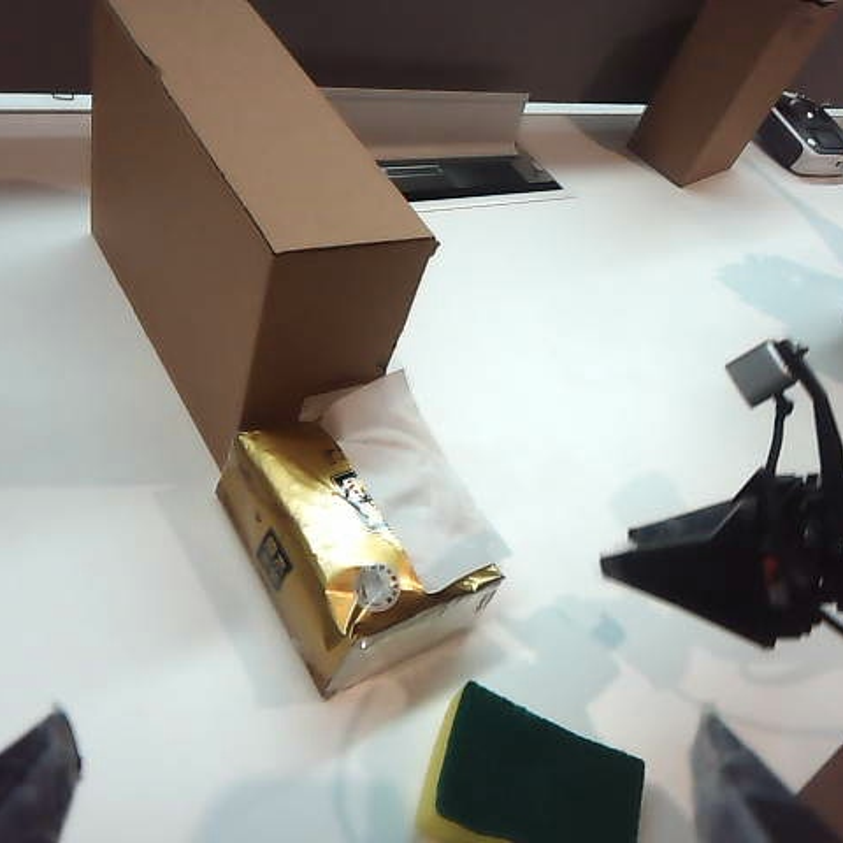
Operator: Consider two statements: the pack is to the right of the sponge, and the pack is to the left of the sponge. Which statement fails, the first claim or the second claim?
Robot: the first claim
Operator: On a slide of this picture viewed from its reverse side, which way from the pack is the sponge, right or left?
Robot: left
Operator: Relative to the box at pixel (252, 213), is the camera's pointing error a leftward one?
Robot: no
Operator: Pushing the box at pixel (252, 213) from its right side in the image, would it travel toward the middle or the edge of the photo?
Robot: the edge
